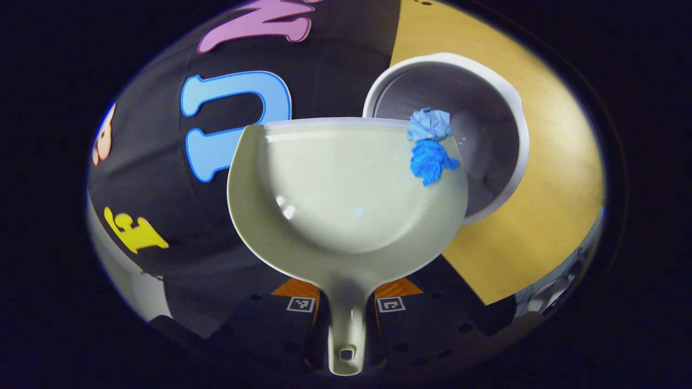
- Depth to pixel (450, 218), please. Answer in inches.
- ~4.6 in
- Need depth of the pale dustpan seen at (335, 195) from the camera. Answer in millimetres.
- ~143 mm
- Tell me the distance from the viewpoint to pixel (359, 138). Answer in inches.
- ~5.5 in
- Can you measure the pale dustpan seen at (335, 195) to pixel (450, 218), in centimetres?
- ~9.6 cm
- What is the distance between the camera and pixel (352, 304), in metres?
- ~0.091 m
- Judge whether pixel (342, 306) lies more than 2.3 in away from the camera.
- yes
